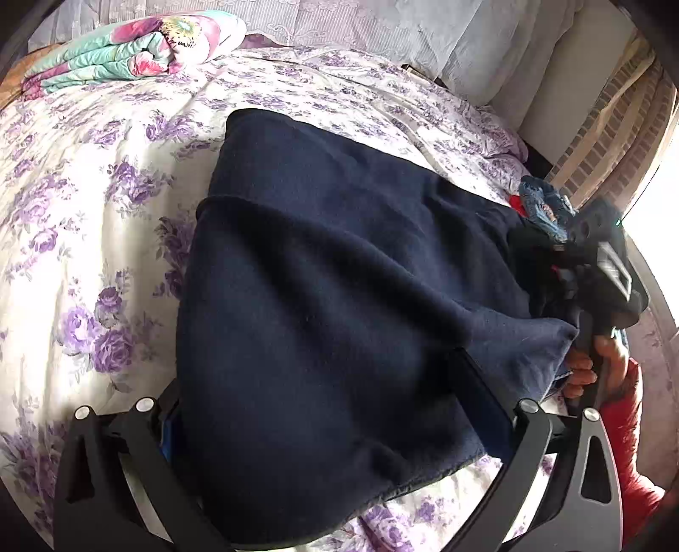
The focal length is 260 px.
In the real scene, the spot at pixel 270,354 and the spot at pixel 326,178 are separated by 9cm, point to point.
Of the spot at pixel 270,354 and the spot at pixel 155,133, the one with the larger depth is the spot at pixel 155,133.
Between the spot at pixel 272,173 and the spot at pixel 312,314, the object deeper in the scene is the spot at pixel 272,173.
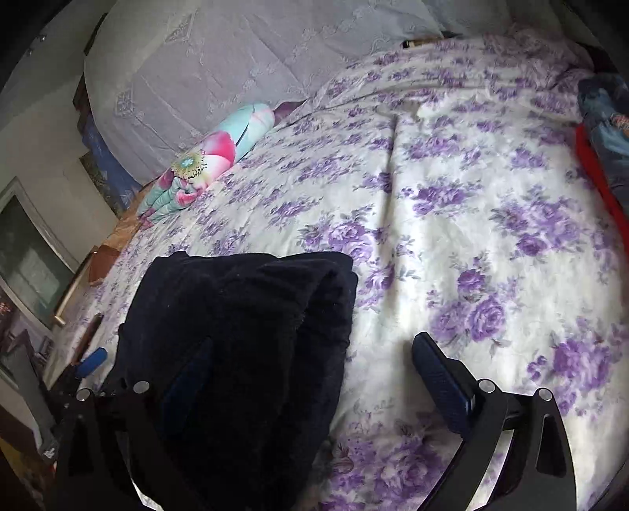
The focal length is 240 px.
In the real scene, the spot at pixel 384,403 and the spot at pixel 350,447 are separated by 3cm, point to point.
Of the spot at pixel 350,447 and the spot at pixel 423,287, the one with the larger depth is the spot at pixel 423,287.
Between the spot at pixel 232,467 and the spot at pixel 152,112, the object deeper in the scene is the spot at pixel 152,112.
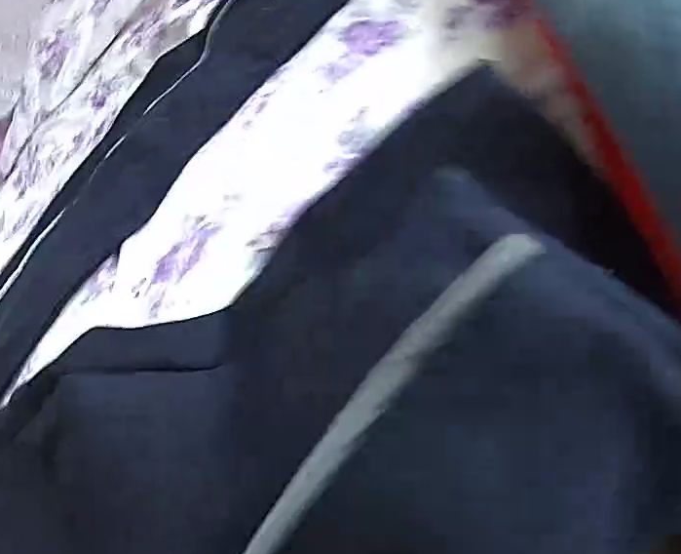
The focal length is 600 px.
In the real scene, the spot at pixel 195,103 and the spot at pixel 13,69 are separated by 57cm, point to point.
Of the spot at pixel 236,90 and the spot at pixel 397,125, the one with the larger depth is the spot at pixel 236,90.
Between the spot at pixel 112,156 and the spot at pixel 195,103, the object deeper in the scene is the spot at pixel 112,156.
